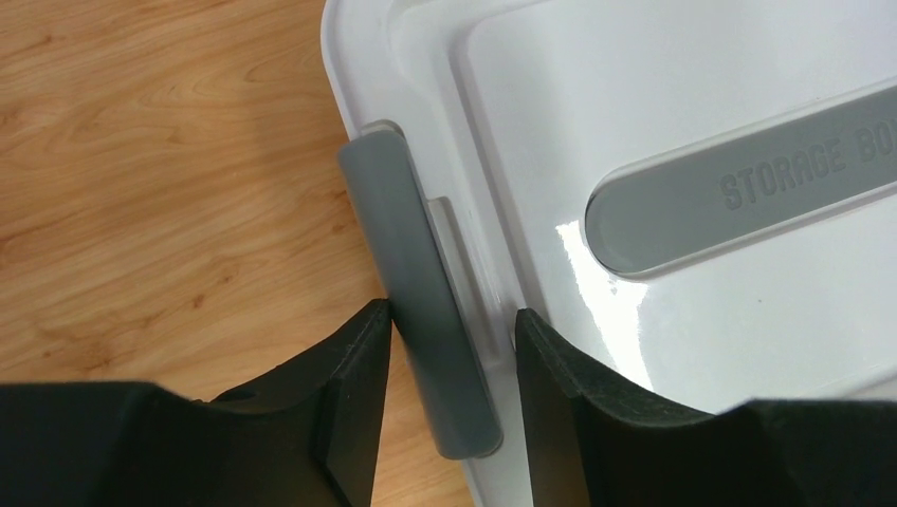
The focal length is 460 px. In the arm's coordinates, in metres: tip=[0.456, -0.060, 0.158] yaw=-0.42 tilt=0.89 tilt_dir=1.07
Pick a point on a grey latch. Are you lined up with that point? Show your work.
Grey latch: at (374, 158)
Spot straight below the gripper: (454, 314)
Gap right in the image: about -0.026 m
Gap up in the image: about 0.048 m
Image right, in the arm's axes = (cos(yaw), sin(yaw)) = (cos(-0.42), sin(-0.42)) = (0.913, -0.408)
Image up, in the arm's axes = (-sin(yaw), cos(yaw)) = (0.408, 0.913)
Move = gap right * image right + gap up * image up = -0.026 * (0.913, -0.408) + 0.048 * (0.408, 0.913) = (-0.004, 0.054) m
Goal = tip + move = (0.456, -0.060) + (-0.004, 0.054) = (0.452, -0.006) m
Length of the move = sqrt((-0.004)^2 + 0.054^2) = 0.054 m
Lined up (within 0.02 m)? 0.054 >= 0.02, so no
